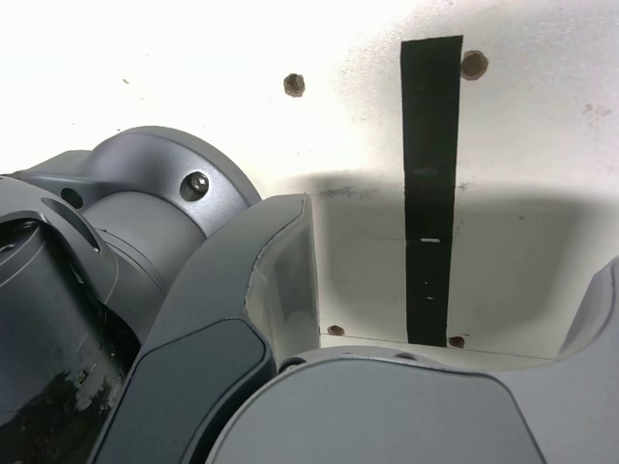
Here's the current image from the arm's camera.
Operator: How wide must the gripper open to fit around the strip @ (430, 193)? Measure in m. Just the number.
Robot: 0.020
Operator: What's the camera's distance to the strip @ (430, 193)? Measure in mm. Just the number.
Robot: 155
